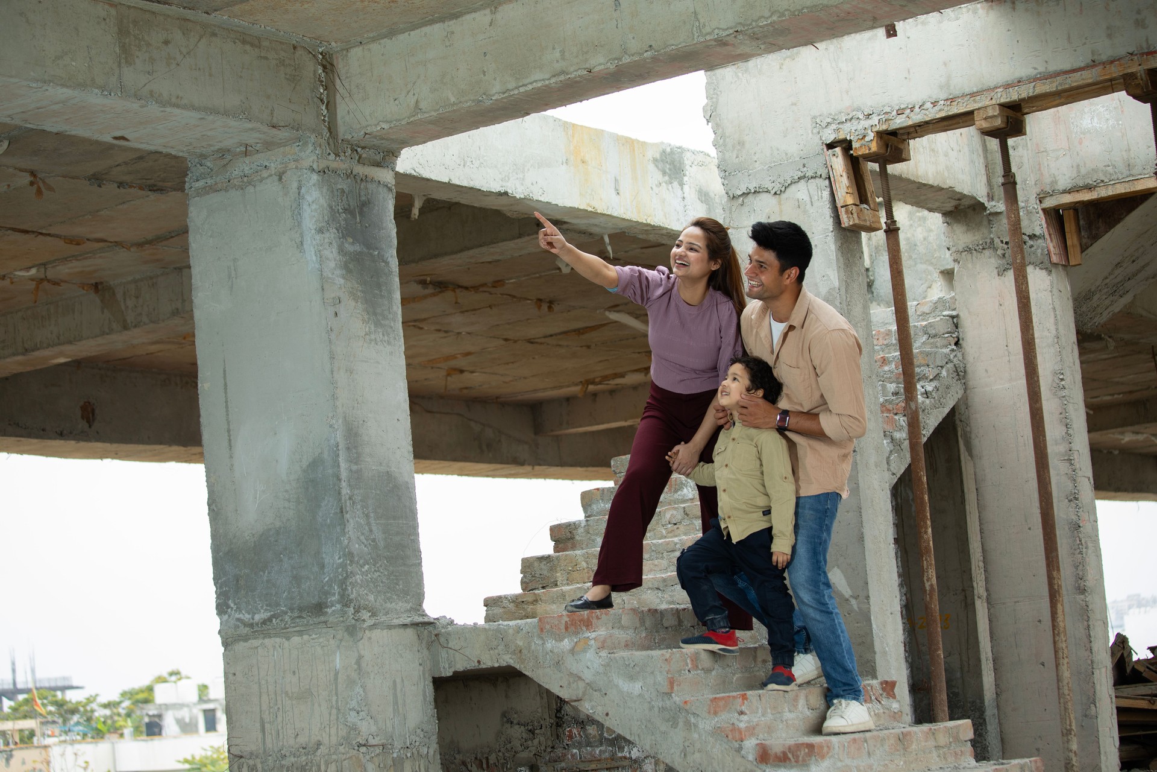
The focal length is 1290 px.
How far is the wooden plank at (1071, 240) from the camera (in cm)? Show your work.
Edges: (1069, 207), (1076, 265)
Actual size ≈ 41.7 cm
Size in pixels = √((1076 - 1069)² + (265 - 207)²) = 58 px
Depth = focal length · actual size / size in pixels = 1290 · 41.7 / 58 = 927.5 cm
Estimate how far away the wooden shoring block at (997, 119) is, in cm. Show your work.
Edges: (974, 121), (1025, 120)
Actual size ≈ 29.4 cm
Size in pixels = √((1025 - 974)² + (121 - 120)²) = 51 px
Depth = focal length · actual size / size in pixels = 1290 · 29.4 / 51 = 743.6 cm
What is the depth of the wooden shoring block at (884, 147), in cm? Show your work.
Edges: (851, 143), (910, 152)
Actual size ≈ 34.8 cm
Size in pixels = √((910 - 851)² + (152 - 143)²) = 60 px
Depth = focal length · actual size / size in pixels = 1290 · 34.8 / 60 = 748.2 cm
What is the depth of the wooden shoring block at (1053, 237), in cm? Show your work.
Edges: (1050, 209), (1060, 264)
Actual size ≈ 40.0 cm
Size in pixels = √((1060 - 1050)² + (264 - 209)²) = 56 px
Depth = focal length · actual size / size in pixels = 1290 · 40.0 / 56 = 921.4 cm
